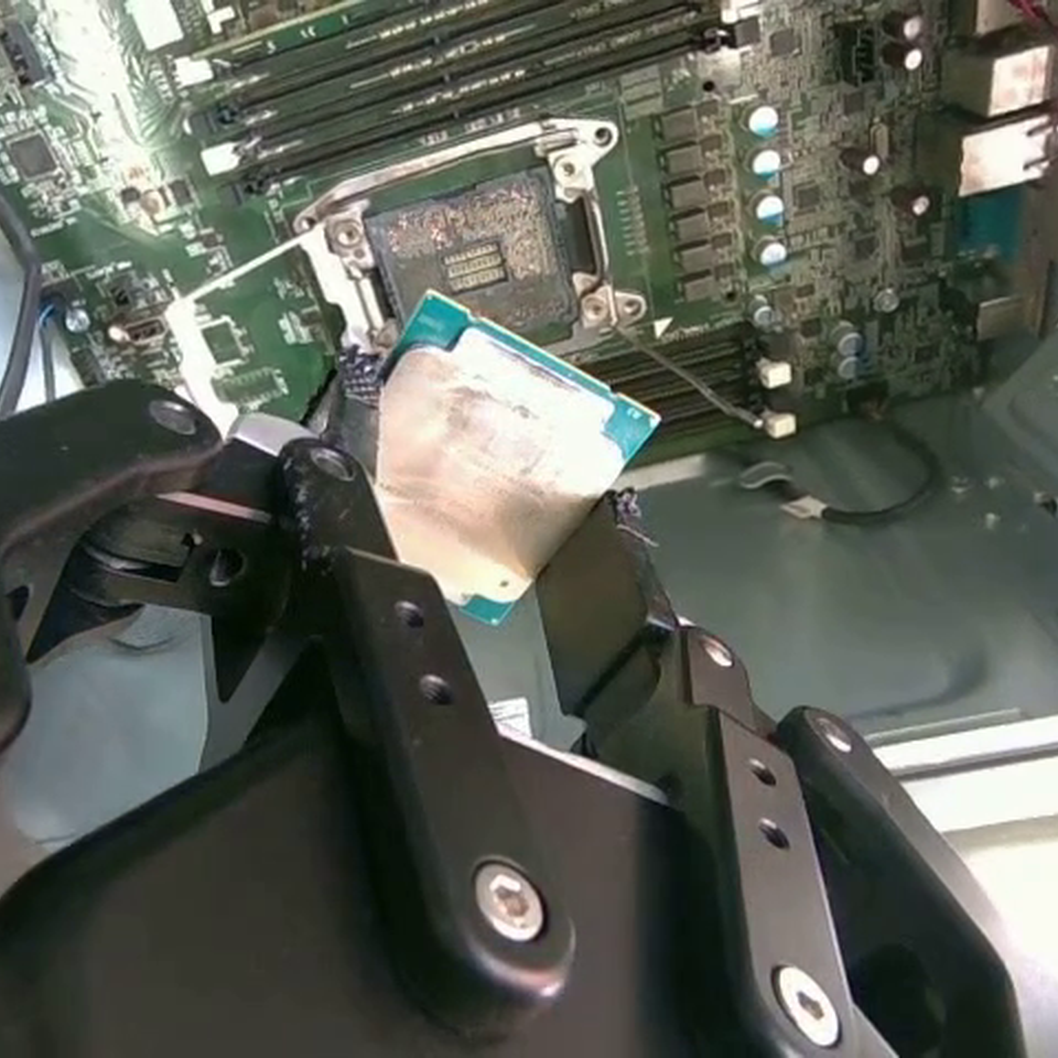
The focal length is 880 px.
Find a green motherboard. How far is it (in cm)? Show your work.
Position in the image: (684, 175)
Edge pixels: (31, 223), (962, 223)
Size in the image = 962 - 31 = 931 px
Physical size: about 29.5 cm
Distance = focal length * physical size / size in the image = 880 * 29.5 / 931 = 27.9 cm
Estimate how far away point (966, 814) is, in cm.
18.8
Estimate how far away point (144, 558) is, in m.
0.102
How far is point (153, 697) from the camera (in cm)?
30.7
